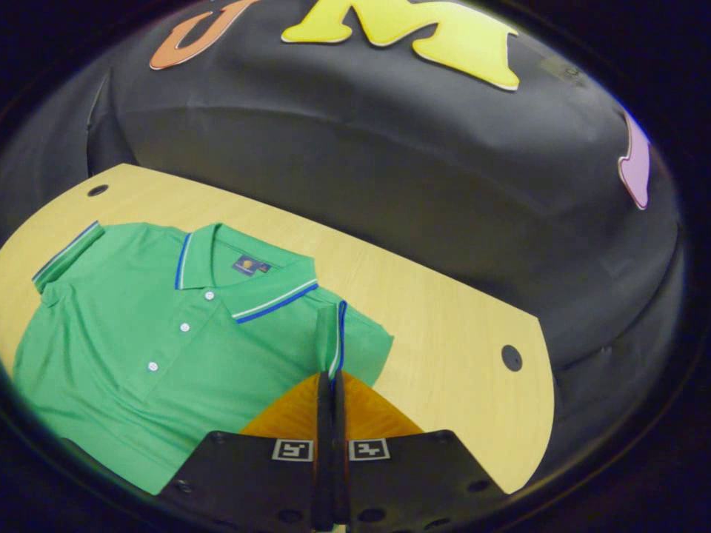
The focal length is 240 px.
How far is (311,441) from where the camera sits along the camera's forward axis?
6.3 centimetres

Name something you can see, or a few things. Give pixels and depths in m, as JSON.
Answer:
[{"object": "striped sleeve cuff", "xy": [336, 340], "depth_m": 0.160}]

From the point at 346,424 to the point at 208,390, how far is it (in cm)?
12.2

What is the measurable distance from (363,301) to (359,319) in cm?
3.4

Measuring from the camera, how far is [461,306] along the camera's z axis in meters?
0.34

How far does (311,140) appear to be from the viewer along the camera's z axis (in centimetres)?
29.4

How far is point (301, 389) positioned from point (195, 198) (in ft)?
1.26

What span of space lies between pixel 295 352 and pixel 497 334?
30.6cm

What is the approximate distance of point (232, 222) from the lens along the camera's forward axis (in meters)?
0.31

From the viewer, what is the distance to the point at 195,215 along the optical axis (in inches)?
11.42

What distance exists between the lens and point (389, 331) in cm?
25.6

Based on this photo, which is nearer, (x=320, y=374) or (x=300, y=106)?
(x=320, y=374)

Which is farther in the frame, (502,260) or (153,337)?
(502,260)

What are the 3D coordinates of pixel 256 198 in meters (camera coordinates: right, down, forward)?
(-0.170, -0.137, 0.377)

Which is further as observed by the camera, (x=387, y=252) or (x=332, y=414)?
(x=387, y=252)

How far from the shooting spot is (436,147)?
0.873ft

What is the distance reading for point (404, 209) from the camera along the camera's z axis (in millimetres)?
340

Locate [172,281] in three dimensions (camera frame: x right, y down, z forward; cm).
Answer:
(-18.6, 1.6, 19.1)
